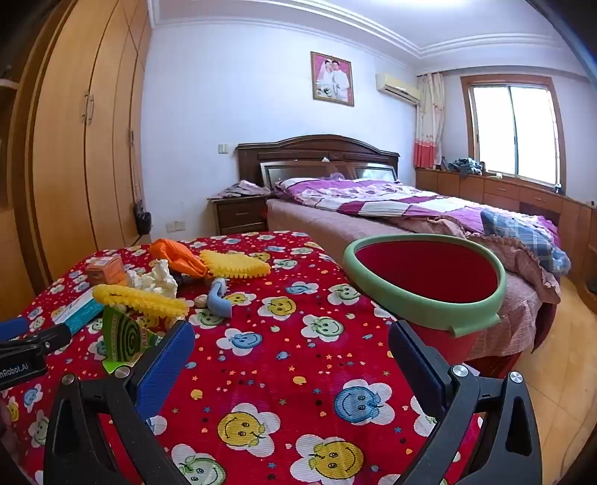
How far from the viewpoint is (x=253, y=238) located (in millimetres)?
483

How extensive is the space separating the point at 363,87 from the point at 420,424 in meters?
3.164

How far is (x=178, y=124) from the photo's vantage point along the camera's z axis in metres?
1.628

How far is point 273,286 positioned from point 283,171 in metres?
1.965

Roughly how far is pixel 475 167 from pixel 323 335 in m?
3.276

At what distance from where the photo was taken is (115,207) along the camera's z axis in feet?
3.208

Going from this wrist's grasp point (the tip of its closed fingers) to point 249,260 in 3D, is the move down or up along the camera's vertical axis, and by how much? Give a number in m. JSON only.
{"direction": "up", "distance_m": 0.030}

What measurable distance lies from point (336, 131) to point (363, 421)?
8.796 ft

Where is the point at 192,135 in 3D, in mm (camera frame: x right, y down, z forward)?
(-907, -1071, 1722)

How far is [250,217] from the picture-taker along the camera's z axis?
6.039ft

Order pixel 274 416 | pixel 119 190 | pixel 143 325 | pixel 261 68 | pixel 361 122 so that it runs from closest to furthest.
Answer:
pixel 274 416 < pixel 143 325 < pixel 119 190 < pixel 261 68 < pixel 361 122

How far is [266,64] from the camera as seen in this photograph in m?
1.739

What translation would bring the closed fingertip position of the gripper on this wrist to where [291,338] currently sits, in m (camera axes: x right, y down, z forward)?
(-0.003, 0.034, 0.057)

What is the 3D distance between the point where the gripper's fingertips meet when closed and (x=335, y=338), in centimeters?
7.2

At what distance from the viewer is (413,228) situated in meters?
0.868

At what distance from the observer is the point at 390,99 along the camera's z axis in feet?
7.983

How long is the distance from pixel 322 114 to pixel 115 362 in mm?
2634

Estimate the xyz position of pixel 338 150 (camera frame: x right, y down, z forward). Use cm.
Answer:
(49.1, -116.0, 233.0)

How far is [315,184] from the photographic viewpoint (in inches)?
71.79

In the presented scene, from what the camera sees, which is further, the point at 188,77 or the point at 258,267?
the point at 188,77

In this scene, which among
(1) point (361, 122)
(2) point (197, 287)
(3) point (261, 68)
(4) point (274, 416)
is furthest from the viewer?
(1) point (361, 122)

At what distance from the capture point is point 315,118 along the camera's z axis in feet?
7.031

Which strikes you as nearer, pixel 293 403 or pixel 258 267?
pixel 293 403

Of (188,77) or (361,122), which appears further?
(361,122)

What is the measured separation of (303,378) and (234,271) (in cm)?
16.5

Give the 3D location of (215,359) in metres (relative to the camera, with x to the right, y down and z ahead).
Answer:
(-0.062, 0.083, 0.164)

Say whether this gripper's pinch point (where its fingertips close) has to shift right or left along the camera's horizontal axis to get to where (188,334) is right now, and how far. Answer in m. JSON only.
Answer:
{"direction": "left", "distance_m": 0.050}
